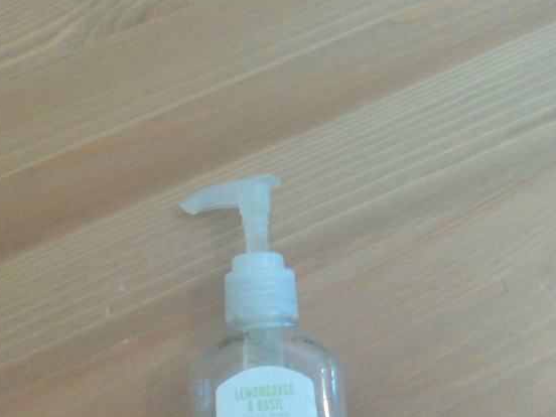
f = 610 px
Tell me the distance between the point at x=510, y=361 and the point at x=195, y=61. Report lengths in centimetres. 19 centimetres
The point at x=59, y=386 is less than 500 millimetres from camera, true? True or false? True
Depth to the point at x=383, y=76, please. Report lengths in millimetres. 287 millimetres
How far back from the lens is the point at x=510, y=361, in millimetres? 246 millimetres
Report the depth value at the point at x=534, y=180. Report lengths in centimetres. 27 centimetres
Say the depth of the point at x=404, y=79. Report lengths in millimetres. 287 millimetres
